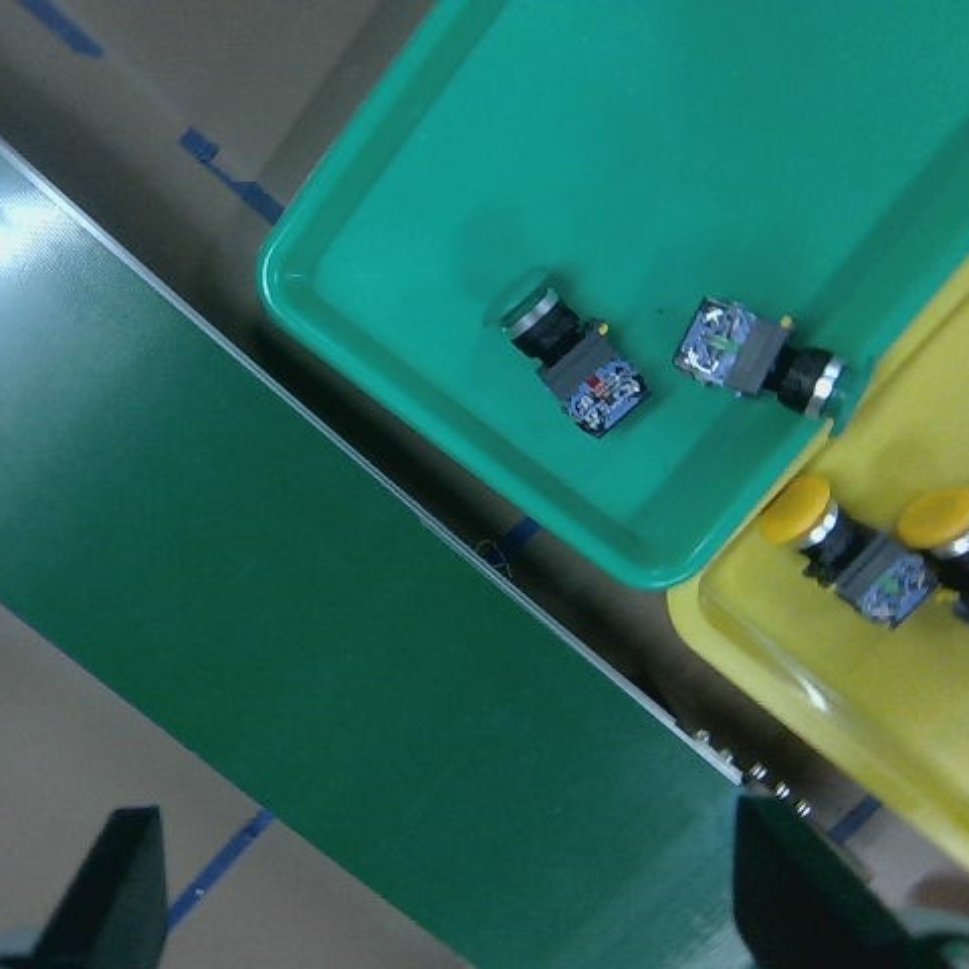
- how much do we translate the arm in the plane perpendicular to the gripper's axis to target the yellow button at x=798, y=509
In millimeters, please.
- 185 mm right, 15 mm up
